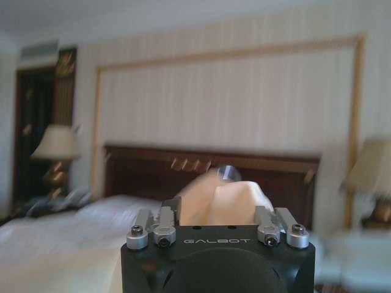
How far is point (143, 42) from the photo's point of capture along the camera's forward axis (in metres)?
2.344

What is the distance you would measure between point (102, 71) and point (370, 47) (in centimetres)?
237.0

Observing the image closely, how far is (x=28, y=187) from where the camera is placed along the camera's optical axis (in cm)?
326.1

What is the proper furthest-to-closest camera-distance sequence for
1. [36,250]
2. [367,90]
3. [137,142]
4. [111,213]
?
[137,142], [111,213], [367,90], [36,250]

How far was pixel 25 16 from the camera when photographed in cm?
260.5

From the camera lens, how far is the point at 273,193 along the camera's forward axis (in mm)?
1756

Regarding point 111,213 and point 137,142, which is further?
point 137,142

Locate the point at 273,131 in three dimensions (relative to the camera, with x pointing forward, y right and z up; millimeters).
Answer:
(1813, 577, 138)

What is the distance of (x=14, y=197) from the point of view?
3.199 metres

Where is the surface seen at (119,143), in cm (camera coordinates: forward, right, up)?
(240.6, -77.3, 6.0)

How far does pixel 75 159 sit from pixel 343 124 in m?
2.483

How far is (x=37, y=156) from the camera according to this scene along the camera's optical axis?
2.336 metres

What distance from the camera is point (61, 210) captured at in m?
2.071

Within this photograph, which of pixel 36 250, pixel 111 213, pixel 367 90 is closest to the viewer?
pixel 36 250

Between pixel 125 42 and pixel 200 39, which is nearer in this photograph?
pixel 200 39

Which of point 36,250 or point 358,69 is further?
point 358,69

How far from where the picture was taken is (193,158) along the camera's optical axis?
2.037 meters

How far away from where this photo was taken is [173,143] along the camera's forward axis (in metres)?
2.172

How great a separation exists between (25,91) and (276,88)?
328.9cm

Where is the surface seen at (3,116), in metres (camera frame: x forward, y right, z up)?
(3.143, -2.549, 0.434)

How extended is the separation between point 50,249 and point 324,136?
5.967ft

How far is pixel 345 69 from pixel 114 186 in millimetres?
2184

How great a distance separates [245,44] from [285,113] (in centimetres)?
64.6
